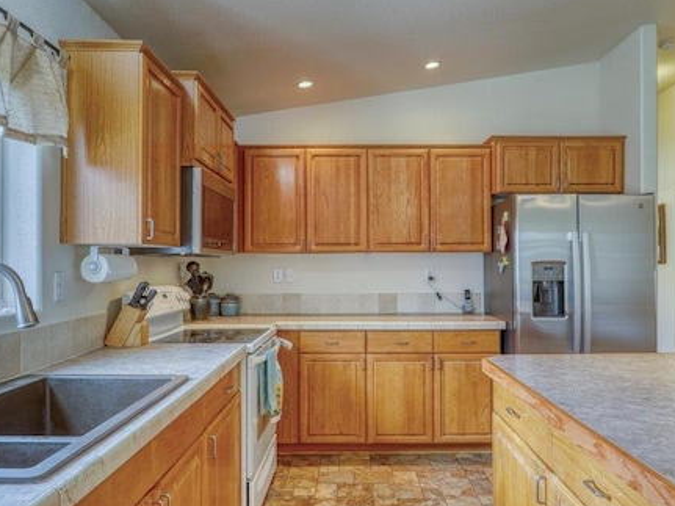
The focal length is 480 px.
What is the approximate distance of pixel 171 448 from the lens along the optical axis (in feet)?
4.77

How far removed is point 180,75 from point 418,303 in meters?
2.37

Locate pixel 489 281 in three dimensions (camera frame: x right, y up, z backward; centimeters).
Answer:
(121, -22, -366)

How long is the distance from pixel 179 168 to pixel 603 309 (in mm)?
2695

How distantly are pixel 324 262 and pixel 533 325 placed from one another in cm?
168

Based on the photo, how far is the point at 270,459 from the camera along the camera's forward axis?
9.36 ft

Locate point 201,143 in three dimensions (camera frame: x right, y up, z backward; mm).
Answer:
(-696, 569, -2551)

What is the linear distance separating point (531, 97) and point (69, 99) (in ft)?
10.9

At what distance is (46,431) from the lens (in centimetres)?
166

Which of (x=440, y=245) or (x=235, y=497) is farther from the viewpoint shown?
(x=440, y=245)

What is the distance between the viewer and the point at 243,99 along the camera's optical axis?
3609 millimetres

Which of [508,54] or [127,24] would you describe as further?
[508,54]

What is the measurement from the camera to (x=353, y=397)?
3.23 m

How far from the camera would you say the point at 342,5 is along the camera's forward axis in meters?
2.44

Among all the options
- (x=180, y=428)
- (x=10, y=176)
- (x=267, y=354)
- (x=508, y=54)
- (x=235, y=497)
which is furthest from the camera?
(x=508, y=54)

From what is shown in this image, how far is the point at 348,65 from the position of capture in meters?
3.20

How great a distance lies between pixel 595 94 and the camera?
3.76m

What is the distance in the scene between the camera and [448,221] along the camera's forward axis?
3.53 meters

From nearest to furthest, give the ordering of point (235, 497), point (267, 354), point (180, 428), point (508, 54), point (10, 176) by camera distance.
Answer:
point (180, 428) < point (10, 176) < point (235, 497) < point (267, 354) < point (508, 54)

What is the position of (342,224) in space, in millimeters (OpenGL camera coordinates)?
(48, 211, -3586)

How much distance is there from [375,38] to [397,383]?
2211mm

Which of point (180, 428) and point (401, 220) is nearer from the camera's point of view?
point (180, 428)

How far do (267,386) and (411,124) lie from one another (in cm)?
238
